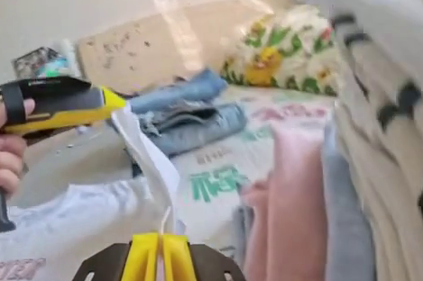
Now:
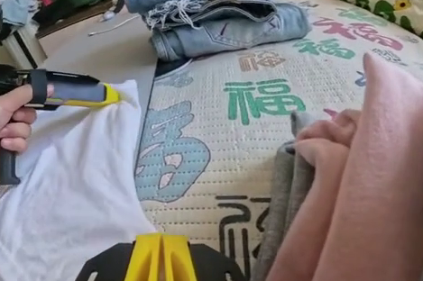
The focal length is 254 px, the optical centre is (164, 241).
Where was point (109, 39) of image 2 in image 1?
[87, 149]
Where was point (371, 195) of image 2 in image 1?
[286, 209]
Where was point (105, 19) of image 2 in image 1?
[81, 132]
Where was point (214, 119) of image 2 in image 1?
[183, 202]
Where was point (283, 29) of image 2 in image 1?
[227, 125]
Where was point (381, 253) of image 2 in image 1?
[300, 236]
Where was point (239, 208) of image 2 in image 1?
hidden
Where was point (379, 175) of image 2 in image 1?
[289, 196]
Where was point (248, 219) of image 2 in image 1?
hidden
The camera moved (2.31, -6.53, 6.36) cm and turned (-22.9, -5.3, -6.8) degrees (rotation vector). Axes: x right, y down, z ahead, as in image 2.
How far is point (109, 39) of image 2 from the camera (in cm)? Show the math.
In image 1: (87, 149)
Lens distortion: too large to triangulate
Depth by eye ≈ 71.9 cm
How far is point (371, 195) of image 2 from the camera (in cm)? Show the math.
In image 1: (286, 209)
Lens distortion: too large to triangulate
Depth by eye ≈ 10.4 cm
